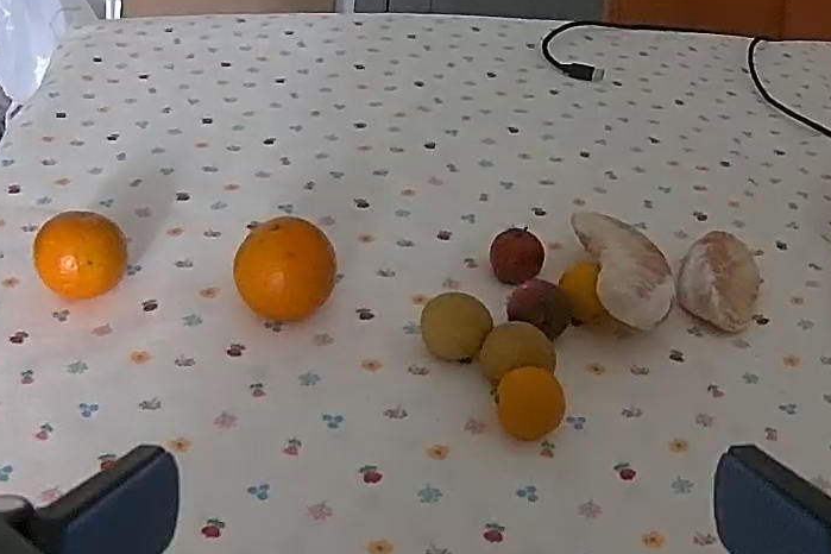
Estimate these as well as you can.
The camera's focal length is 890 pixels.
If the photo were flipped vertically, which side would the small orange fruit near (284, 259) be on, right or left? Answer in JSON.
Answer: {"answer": "left"}
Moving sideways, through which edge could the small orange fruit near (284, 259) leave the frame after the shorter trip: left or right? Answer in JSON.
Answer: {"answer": "left"}
